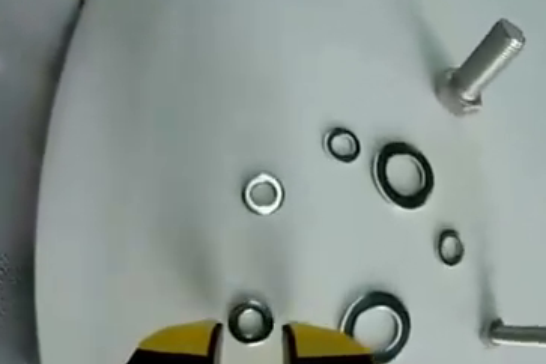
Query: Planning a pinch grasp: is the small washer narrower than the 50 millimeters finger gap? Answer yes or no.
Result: Yes
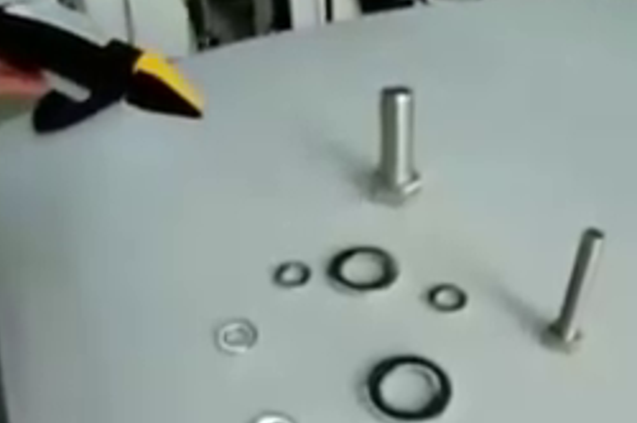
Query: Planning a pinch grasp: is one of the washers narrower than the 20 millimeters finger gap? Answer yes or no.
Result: No
